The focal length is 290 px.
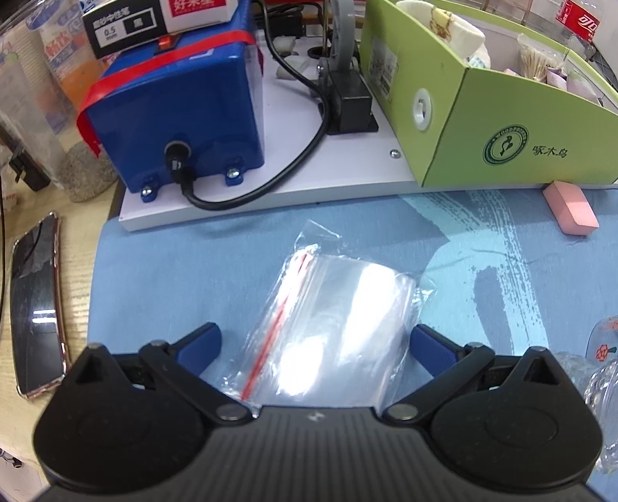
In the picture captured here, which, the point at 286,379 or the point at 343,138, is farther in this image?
the point at 343,138

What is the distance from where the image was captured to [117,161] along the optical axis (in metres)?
0.147

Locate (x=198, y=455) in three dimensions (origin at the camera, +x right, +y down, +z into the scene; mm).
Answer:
(-22, 39, 43)

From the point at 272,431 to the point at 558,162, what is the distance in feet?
0.794

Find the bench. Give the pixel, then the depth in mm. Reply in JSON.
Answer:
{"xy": [173, 270], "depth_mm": 165}

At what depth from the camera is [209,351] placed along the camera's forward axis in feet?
0.400

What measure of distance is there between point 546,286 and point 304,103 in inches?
9.03

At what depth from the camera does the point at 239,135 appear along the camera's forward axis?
0.508 feet

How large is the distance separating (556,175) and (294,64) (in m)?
0.246

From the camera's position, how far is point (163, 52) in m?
0.121

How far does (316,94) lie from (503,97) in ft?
0.478

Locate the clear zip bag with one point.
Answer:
(329,324)

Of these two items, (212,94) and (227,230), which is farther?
(227,230)

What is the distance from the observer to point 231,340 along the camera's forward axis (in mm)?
147

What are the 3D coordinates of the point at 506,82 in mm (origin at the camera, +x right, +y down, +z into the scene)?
(92, -81, 98)

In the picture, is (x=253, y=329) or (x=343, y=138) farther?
(x=343, y=138)

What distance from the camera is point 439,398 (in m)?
0.063

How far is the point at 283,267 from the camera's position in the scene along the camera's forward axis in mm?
164

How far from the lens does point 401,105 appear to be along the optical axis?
0.169m
